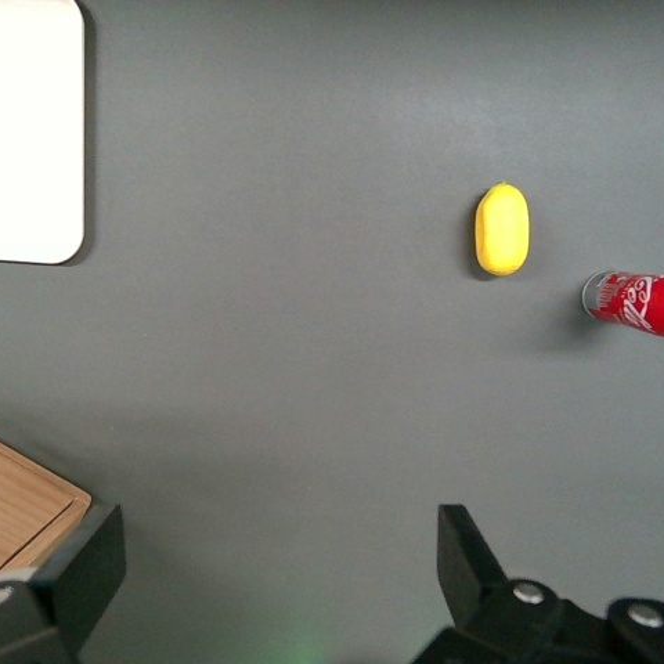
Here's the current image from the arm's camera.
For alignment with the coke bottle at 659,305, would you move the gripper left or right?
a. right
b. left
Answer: a.
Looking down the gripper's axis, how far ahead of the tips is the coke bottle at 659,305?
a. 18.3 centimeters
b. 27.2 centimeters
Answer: b.
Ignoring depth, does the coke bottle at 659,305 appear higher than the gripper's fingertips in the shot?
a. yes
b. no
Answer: a.
